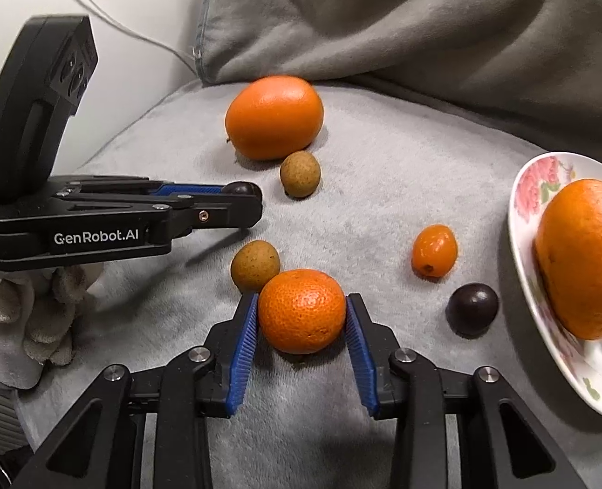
the spot at pixel <179, 98> distance from viewpoint: 33.4 cm
the spot at pixel <87, 115> or the spot at pixel <346, 12> farther away: the spot at pixel <87, 115>
straight-line distance the spot at pixel <179, 98> to the spot at pixel <155, 393>: 38.3 cm
farther from viewpoint the spot at pixel <320, 236> vs the spot at pixel <155, 393>: the spot at pixel <320, 236>
viewer distance to the spot at pixel <114, 239>: 8.6 cm
